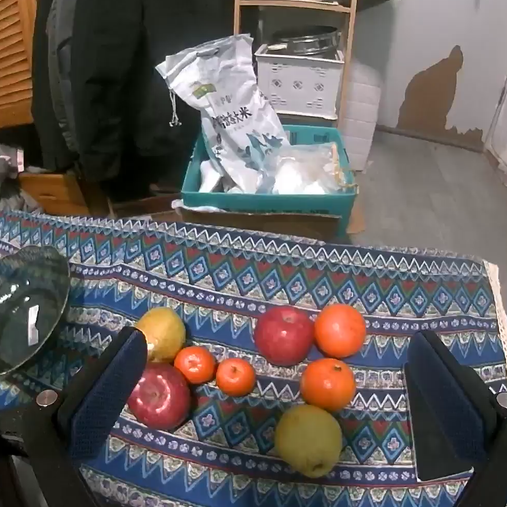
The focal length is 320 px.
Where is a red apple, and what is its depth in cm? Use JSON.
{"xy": [283, 337], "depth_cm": 34.1}
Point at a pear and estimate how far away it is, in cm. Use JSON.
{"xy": [306, 437], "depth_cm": 25.6}
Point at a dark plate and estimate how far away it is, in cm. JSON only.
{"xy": [14, 309], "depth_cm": 38.8}
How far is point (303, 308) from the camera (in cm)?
43.0
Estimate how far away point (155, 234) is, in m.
0.47
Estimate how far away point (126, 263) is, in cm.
43.2
